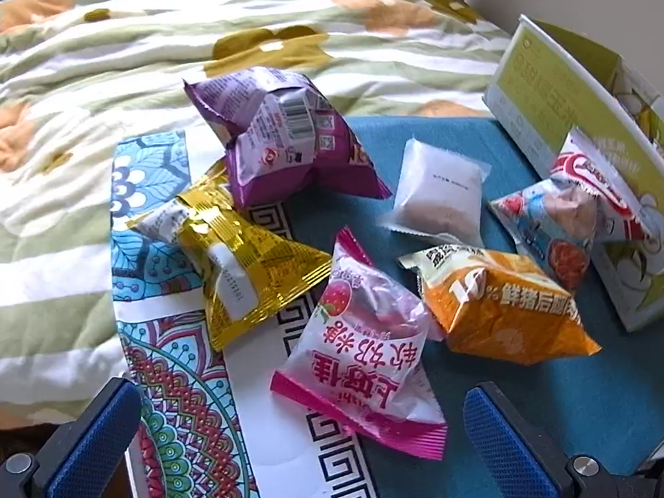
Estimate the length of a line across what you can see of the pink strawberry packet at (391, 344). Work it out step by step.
Actual size: about 7.7 cm
Opposite edges: (350, 430), (415, 296)
Size in pixels = sqrt((415 - 350)^2 + (430 - 296)^2) = 149 px
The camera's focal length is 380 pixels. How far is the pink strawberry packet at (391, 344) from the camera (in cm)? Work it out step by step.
Depth = focal length * actual size / size in pixels = 380 * 7.7 / 149 = 19.6 cm
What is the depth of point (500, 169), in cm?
33.1
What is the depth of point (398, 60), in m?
0.71
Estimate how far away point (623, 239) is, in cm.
22.0
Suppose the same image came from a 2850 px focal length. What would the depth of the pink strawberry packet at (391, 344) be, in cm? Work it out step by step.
Depth = focal length * actual size / size in pixels = 2850 * 7.7 / 149 = 147.3 cm
